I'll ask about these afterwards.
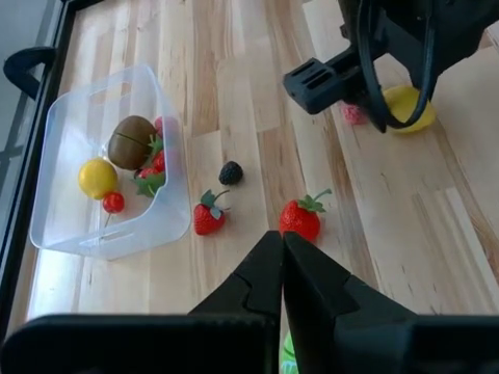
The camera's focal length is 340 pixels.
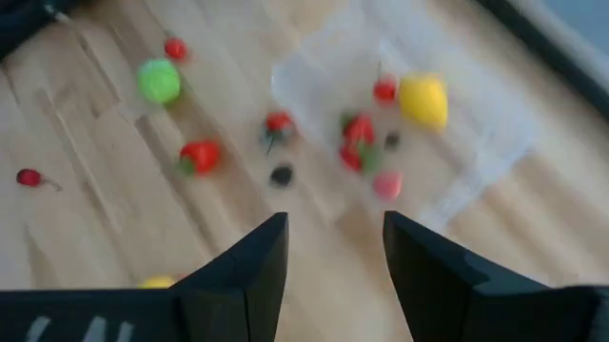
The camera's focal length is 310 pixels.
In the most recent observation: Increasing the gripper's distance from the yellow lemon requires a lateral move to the left.
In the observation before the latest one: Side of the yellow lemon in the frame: right.
